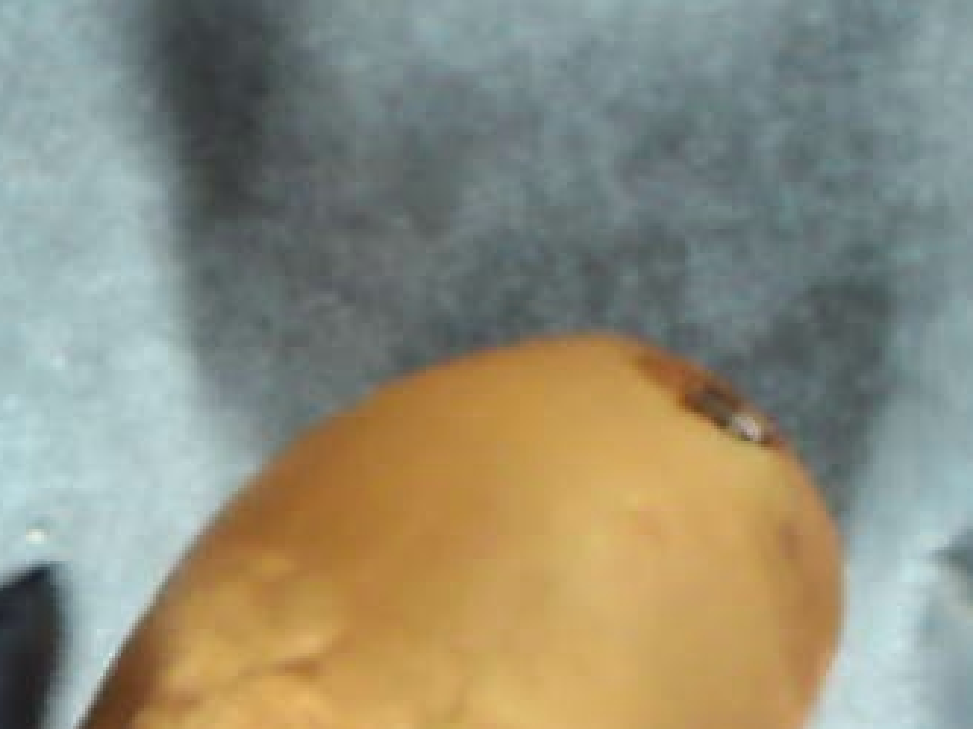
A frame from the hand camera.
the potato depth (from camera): 4 inches.
